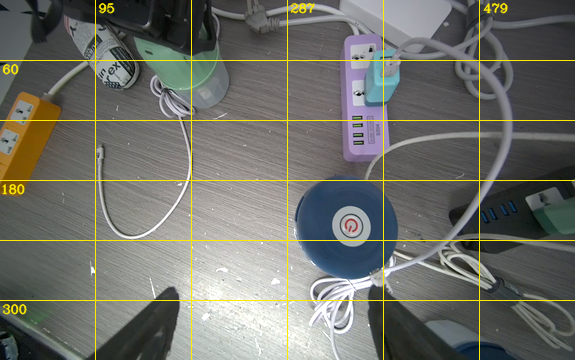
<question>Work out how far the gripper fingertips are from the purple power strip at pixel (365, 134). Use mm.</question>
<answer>approximately 220 millimetres</answer>
